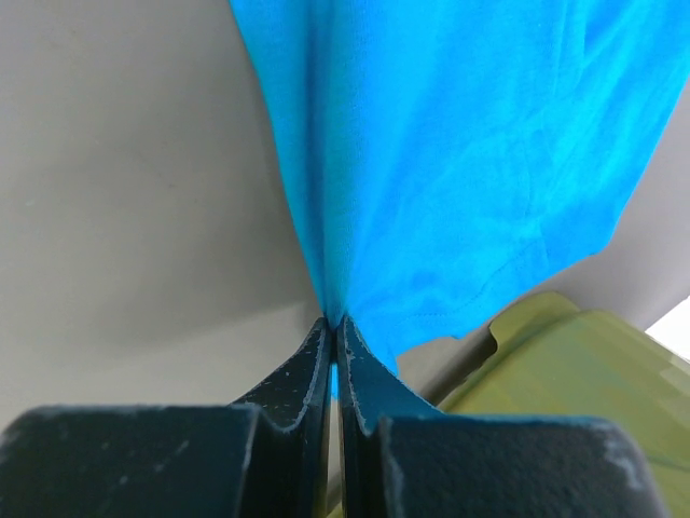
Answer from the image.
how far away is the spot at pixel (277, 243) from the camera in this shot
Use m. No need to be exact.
0.14 m
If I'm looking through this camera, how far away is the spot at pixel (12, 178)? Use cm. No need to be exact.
9 cm
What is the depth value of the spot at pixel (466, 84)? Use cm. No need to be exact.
13 cm
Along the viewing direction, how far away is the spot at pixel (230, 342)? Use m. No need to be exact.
0.15 m
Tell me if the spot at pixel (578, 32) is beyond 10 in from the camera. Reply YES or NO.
NO
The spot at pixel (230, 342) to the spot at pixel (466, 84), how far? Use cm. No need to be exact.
12 cm
